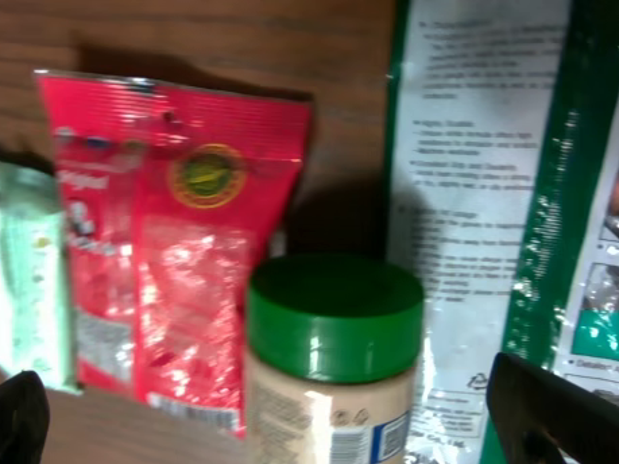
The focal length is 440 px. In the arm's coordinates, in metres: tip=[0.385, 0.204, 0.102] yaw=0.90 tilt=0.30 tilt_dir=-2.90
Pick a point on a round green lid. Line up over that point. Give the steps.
Round green lid: pixel (333, 302)
Going straight down, the gripper lands at: (294, 312)
Error right in the image ≈ 0.012 m
Error up in the image ≈ 0.001 m
Image right, in the arm's axes = (cos(yaw), sin(yaw)) = (cos(0.90), sin(0.90)) = (0.622, 0.783)
Image up, in the arm's axes = (-sin(yaw), cos(yaw)) = (-0.783, 0.622)
Move = error right × image right + error up × image up = 0.012 × (0.622, 0.783) + 0.001 × (-0.783, 0.622) = (0.007, 0.010) m
New position = tip + move = (0.385, 0.204) + (0.007, 0.010) = (0.392, 0.214) m
Length of the move = √(0.007² + 0.010²) = 0.012 m
Lined up to begin with (within 0.02 m)? 0.012 < 0.02, so yes
